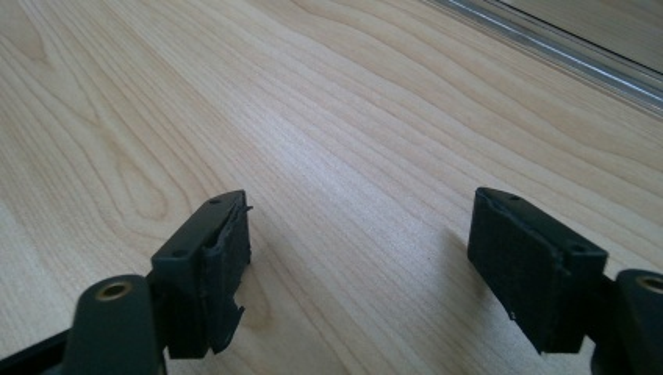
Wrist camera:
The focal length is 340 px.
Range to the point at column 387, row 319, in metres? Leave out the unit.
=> 0.096
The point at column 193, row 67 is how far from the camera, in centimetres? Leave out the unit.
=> 14.8
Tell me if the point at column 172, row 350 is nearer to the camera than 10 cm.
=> yes
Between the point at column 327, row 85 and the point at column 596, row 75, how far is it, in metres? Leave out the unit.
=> 0.114
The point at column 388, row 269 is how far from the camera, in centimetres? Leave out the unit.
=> 10.3
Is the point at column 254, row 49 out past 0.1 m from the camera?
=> yes
